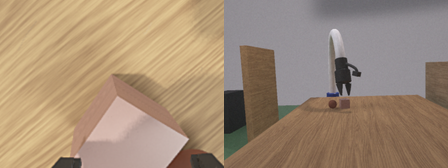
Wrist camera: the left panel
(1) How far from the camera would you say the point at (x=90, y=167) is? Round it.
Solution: 13 cm
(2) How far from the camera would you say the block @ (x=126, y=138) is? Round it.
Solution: 12 cm
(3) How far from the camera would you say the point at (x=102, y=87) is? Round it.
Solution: 16 cm
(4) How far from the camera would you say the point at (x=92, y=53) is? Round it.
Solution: 16 cm
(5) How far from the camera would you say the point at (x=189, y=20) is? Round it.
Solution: 15 cm
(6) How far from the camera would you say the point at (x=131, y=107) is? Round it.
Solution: 12 cm
